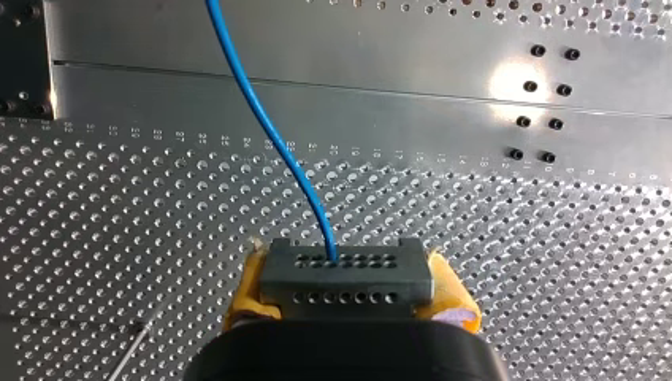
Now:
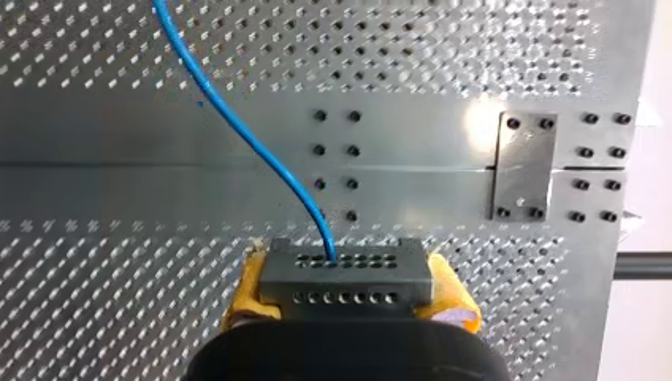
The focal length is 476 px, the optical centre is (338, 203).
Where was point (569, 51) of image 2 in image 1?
out of view
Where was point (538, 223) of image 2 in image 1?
out of view
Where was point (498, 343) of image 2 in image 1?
[662, 295]
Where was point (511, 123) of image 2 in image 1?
out of view
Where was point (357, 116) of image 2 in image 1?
[576, 54]
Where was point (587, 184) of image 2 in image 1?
out of view
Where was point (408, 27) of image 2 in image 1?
out of view
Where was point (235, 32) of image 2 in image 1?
out of view
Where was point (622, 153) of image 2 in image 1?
out of view
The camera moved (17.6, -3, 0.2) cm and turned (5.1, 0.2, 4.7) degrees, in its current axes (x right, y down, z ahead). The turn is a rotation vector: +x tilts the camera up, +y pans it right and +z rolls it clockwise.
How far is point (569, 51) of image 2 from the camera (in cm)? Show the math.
In image 1: out of view, so can't triangulate
Depth ≈ 41.6 cm
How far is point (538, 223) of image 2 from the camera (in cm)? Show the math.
In image 1: out of view, so can't triangulate
Depth ≈ 44.7 cm
